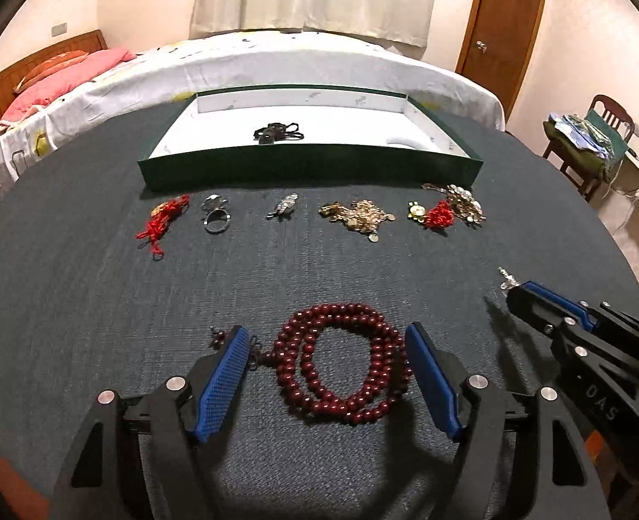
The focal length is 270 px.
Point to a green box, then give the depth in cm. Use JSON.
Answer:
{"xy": [307, 168], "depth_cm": 21.1}

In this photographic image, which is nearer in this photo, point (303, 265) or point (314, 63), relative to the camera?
point (303, 265)

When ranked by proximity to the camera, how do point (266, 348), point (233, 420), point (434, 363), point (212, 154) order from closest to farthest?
point (434, 363), point (233, 420), point (266, 348), point (212, 154)

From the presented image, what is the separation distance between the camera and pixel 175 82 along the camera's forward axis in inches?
17.27

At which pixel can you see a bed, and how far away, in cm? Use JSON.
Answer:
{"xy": [281, 62], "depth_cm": 45.5}

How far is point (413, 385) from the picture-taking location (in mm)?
120

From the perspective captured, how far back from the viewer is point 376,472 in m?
0.091

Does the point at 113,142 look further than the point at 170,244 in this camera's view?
Yes

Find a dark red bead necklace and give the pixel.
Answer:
[344,361]

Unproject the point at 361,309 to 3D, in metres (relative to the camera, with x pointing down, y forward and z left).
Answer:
(0.026, 0.140, -0.022)

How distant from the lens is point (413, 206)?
8.02 inches

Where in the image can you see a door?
(502, 23)

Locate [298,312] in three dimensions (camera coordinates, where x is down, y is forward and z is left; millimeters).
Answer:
(27, 136, 11)

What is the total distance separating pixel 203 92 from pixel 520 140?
280.3 cm

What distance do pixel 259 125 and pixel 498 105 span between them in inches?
26.83

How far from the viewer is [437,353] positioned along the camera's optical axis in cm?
8.8

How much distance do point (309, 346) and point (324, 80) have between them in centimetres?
56.6

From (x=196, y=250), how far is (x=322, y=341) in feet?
0.336

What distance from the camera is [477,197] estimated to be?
23.8cm

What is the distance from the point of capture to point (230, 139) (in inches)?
10.37

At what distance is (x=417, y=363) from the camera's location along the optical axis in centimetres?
9.6
